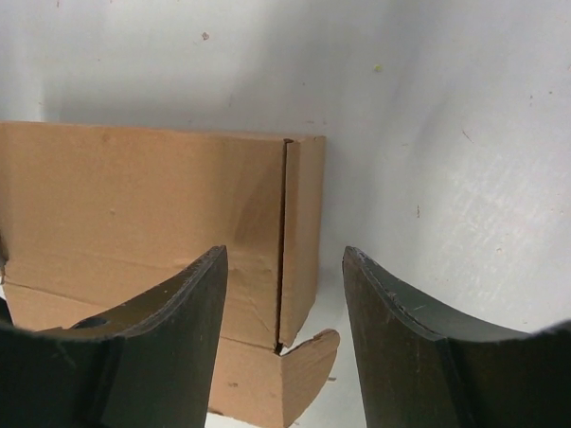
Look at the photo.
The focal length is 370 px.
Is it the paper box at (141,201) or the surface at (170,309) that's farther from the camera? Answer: Checking the paper box at (141,201) against the surface at (170,309), the farther from the camera turns out to be the paper box at (141,201).
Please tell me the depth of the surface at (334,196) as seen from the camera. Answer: The camera sees the surface at (334,196) at a depth of 19.4 centimetres.
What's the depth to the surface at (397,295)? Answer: The range from the camera to the surface at (397,295) is 9.2 centimetres.
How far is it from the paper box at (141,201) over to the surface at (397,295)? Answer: As the crow flies, the paper box at (141,201) to the surface at (397,295) is 12.9 centimetres.
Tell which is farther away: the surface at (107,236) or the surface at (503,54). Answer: Of the pair the surface at (107,236) and the surface at (503,54), the one farther out is the surface at (107,236).
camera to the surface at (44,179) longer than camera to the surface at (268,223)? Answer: yes
